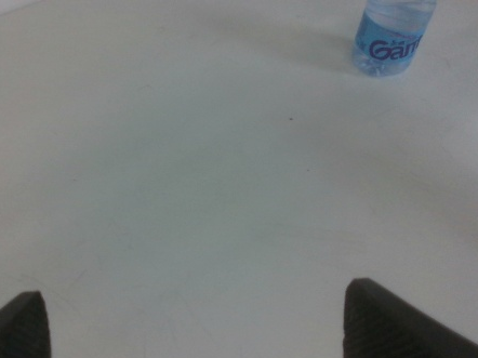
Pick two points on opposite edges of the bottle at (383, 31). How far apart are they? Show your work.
Real size ≈ 6.0 cm
Opposite edges: (360, 23), (418, 43)
Size in the image = √((418 − 360)² + (43 − 23)²) = 61 px
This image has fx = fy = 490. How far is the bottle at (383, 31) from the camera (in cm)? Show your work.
Distance from the camera = focal length × real size ÷ size in the image = 490 × 6.0 ÷ 61 = 48.2 cm
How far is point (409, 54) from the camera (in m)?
0.495
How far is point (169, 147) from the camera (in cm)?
46.9
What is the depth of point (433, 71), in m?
0.536
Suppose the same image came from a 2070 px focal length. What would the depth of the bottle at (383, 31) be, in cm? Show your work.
Distance from the camera = focal length × real size ÷ size in the image = 2070 × 6.0 ÷ 61 = 203.6 cm
